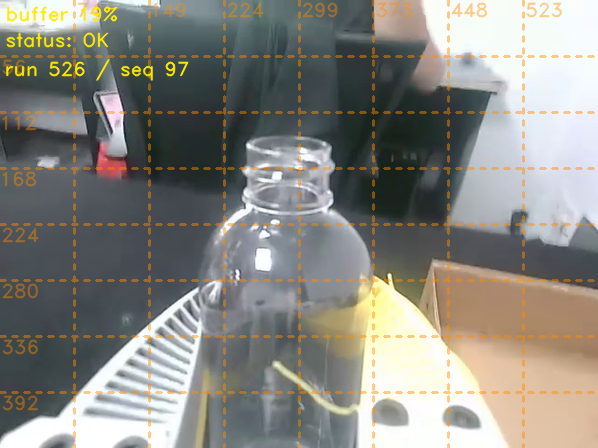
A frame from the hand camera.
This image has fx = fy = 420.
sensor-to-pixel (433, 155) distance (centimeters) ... 182
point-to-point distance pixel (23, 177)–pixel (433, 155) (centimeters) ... 163
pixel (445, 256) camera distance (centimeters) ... 41
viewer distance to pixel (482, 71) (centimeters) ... 175
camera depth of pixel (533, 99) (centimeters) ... 159
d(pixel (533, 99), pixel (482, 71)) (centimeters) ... 26
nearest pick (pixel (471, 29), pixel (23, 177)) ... pixel (23, 177)
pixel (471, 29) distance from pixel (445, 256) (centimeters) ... 176
